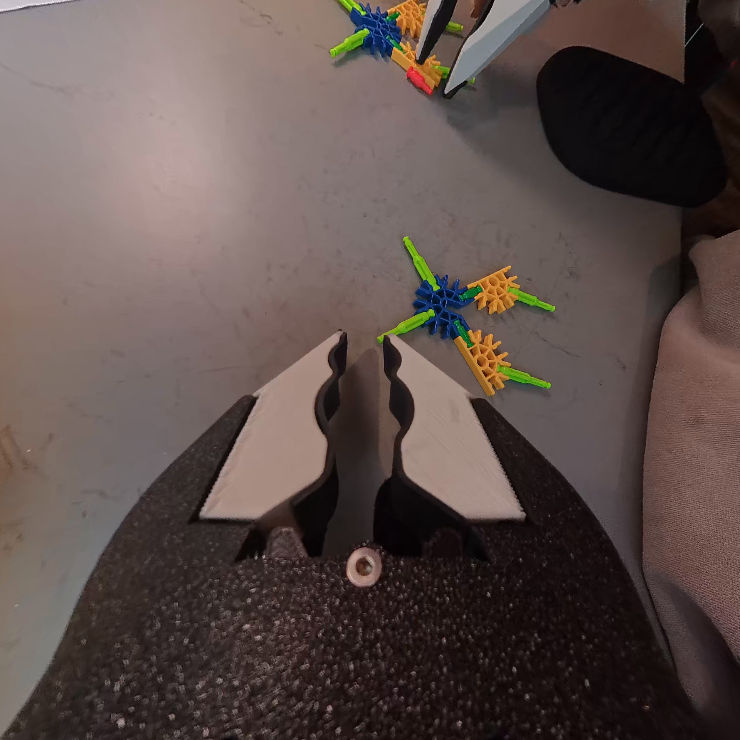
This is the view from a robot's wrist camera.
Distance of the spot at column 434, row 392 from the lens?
99 millimeters

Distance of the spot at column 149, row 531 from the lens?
60 millimeters

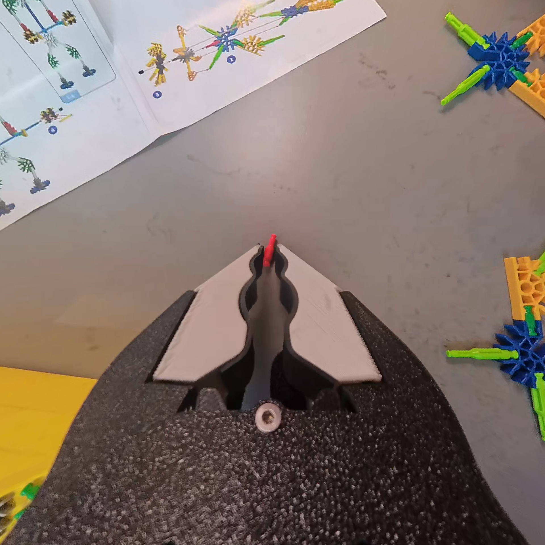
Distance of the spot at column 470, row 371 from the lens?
138 millimeters

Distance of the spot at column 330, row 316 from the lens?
85 millimeters

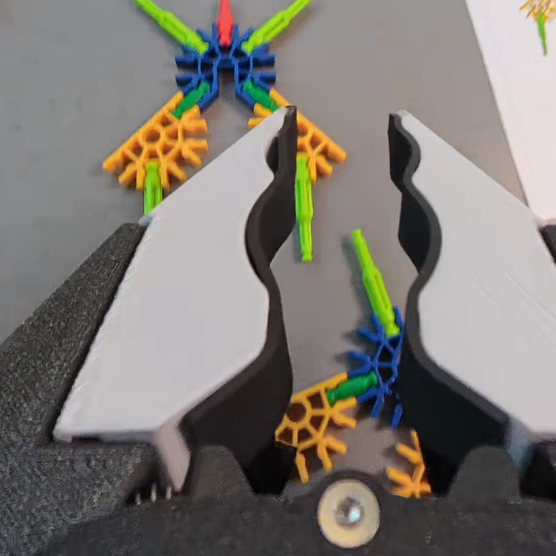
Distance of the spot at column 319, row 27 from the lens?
201 millimeters

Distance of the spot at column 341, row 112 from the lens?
197 millimeters

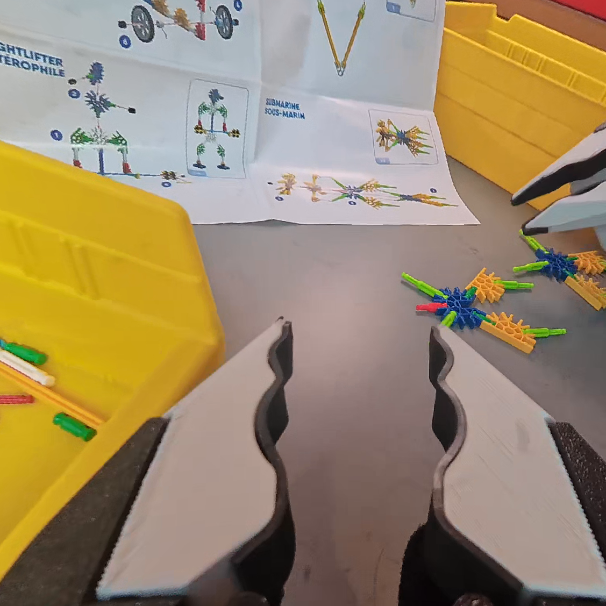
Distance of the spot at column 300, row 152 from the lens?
415 millimeters

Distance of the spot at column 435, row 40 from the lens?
438 millimeters

